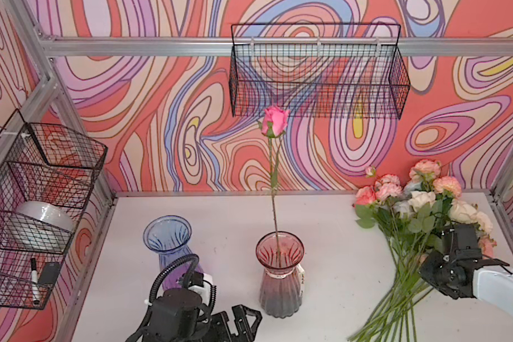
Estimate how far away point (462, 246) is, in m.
0.775
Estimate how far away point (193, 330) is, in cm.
60.2
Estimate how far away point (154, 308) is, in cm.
55.8
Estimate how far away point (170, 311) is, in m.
0.552
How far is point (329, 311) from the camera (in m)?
0.976
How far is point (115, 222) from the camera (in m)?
1.180
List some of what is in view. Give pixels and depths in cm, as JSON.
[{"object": "pink grey glass vase", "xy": [280, 253], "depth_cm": 89.3}]
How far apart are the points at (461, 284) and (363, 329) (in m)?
0.286
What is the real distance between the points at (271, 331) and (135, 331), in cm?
41.9
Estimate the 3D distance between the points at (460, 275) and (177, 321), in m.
0.486
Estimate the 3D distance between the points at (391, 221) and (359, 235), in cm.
9.7
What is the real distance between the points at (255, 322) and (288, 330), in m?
0.250
